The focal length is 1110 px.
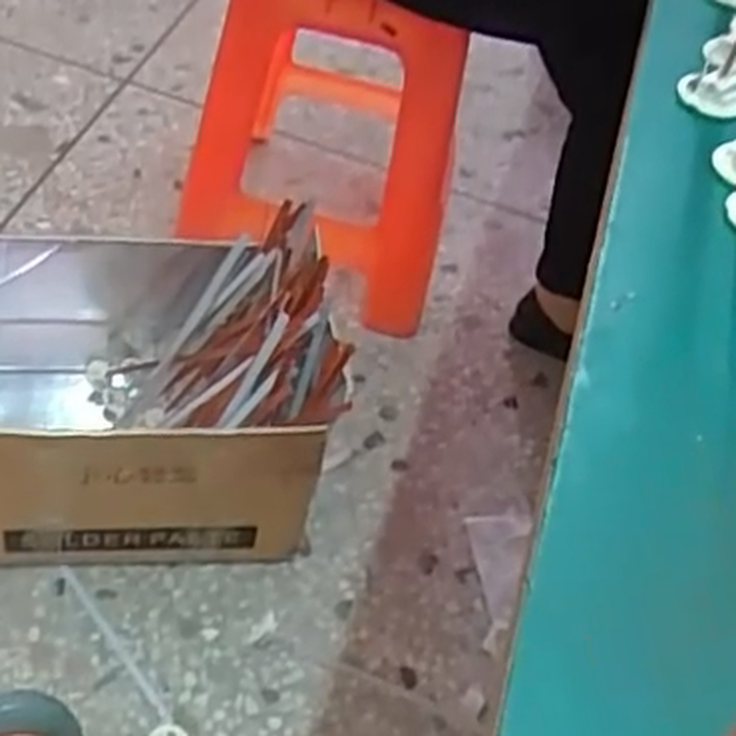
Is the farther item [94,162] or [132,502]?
[94,162]

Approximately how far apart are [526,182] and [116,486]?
868 millimetres

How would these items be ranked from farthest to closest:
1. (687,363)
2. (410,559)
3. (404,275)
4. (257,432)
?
(404,275)
(410,559)
(257,432)
(687,363)

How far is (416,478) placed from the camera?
4.367 ft

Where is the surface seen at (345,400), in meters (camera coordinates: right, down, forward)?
(-0.022, 0.030, 1.053)

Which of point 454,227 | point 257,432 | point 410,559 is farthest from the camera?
point 454,227

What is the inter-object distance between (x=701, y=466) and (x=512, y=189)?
1265 millimetres

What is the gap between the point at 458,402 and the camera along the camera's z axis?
4.635 ft

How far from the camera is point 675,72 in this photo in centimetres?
64.8

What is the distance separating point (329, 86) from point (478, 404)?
546 millimetres

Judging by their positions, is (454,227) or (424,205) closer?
(424,205)

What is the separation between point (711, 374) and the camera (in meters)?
0.49

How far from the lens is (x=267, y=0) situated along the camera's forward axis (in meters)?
1.17

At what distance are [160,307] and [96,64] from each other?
2.190ft

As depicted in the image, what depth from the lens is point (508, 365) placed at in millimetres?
1463

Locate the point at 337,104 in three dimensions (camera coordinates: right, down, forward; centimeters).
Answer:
(-4.6, -39.9, 165.6)

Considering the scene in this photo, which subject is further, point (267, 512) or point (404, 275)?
point (404, 275)

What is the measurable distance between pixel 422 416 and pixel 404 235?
8.91 inches

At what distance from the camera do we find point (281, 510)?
1.13m

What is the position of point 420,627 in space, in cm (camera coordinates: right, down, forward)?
(5.5, 27.4, 120.5)

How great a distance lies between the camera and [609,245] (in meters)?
0.52

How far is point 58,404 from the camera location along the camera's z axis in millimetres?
1296

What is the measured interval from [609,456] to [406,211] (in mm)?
933
